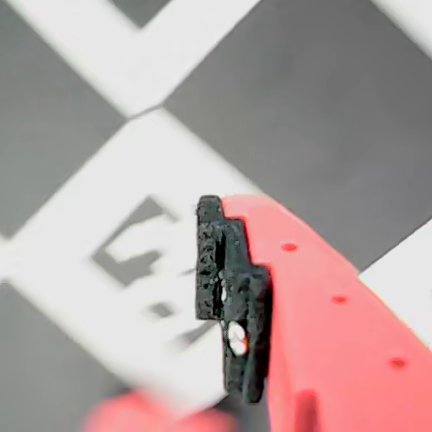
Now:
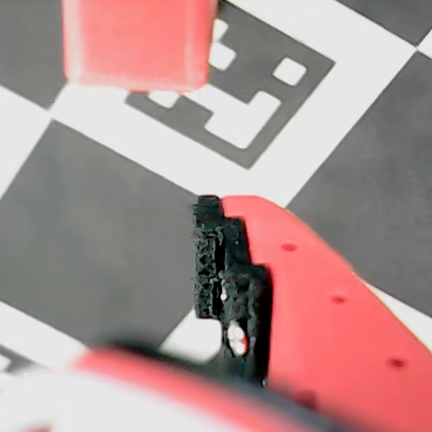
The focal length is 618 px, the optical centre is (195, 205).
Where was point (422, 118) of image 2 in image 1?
out of view
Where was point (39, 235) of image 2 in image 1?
out of view
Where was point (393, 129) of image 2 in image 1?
out of view
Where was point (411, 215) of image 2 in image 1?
out of view
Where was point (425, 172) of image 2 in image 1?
out of view
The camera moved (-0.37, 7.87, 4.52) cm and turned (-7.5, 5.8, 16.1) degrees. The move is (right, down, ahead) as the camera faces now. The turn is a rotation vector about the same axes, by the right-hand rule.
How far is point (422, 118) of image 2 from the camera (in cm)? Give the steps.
Same point in image 1: out of view, so can't triangulate
Estimated depth ~ 15.4 cm
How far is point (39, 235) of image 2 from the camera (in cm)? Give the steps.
Same point in image 1: out of view, so can't triangulate
Estimated depth ~ 17.9 cm
